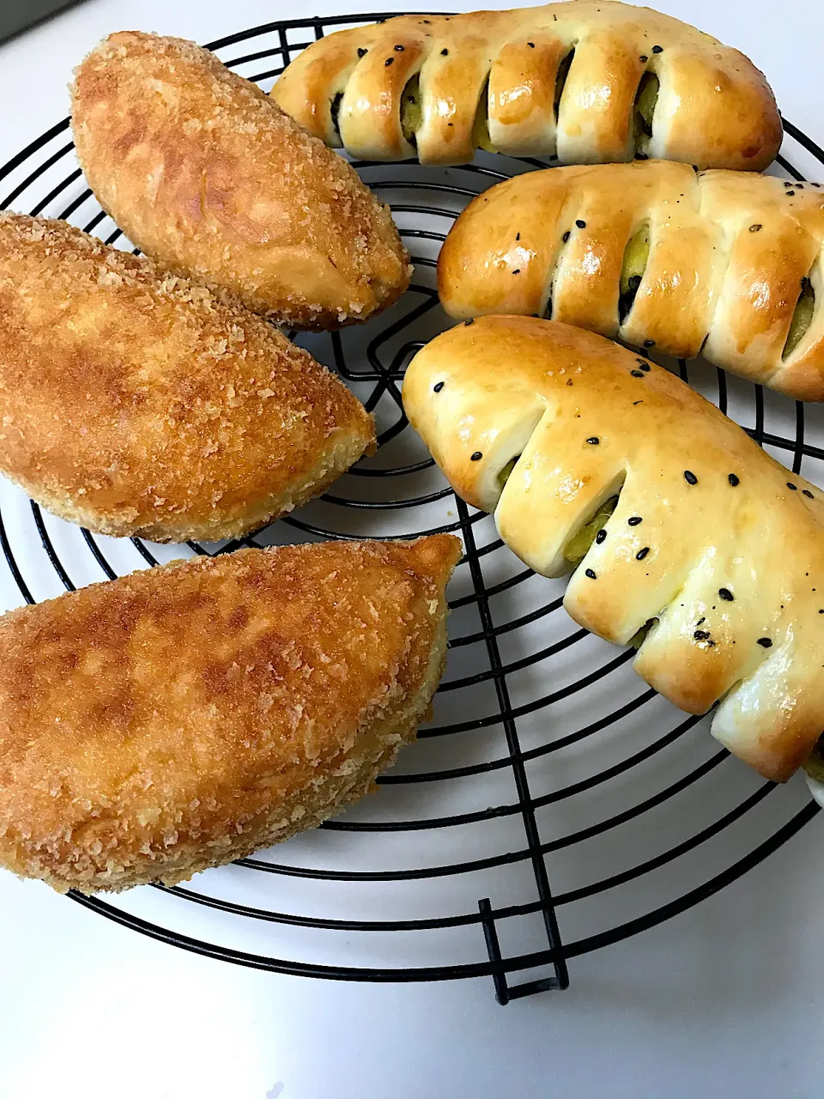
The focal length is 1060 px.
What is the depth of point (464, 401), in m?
0.301
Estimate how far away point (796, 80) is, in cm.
39.2
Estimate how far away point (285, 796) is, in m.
0.275
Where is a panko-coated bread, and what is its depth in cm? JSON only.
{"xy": [230, 185], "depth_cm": 32.0}
